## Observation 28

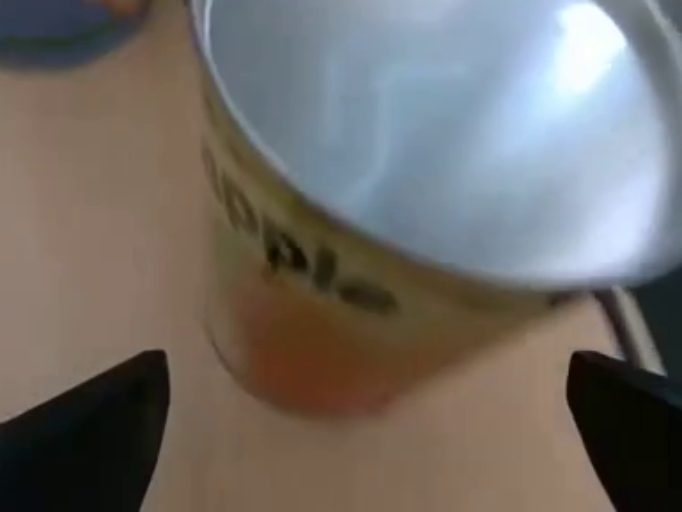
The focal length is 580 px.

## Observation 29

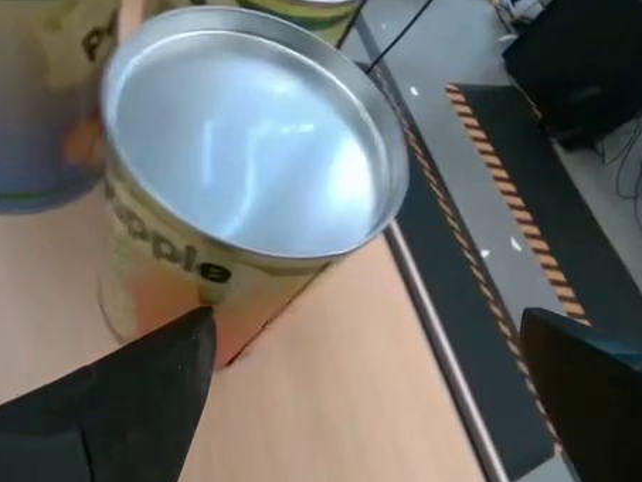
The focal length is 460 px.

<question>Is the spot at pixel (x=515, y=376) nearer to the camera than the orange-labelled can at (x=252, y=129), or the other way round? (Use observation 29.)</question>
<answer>the orange-labelled can at (x=252, y=129)</answer>
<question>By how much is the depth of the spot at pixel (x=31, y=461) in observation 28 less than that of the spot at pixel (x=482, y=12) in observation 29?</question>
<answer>2249 mm</answer>
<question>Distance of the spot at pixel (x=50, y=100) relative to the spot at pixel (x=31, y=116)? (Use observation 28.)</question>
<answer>approx. 8 mm</answer>
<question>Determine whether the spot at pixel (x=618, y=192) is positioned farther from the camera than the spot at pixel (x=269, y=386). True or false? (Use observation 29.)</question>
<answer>true</answer>
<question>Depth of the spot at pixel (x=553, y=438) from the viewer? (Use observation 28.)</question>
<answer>approx. 172 mm</answer>
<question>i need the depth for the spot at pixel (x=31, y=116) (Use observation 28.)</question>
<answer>approx. 178 mm</answer>
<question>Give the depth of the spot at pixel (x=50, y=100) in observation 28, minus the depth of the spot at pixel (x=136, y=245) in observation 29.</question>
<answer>74 mm</answer>
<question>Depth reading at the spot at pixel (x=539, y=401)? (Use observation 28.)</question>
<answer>approx. 176 mm</answer>
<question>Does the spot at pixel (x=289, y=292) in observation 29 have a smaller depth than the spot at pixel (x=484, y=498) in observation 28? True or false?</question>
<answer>true</answer>
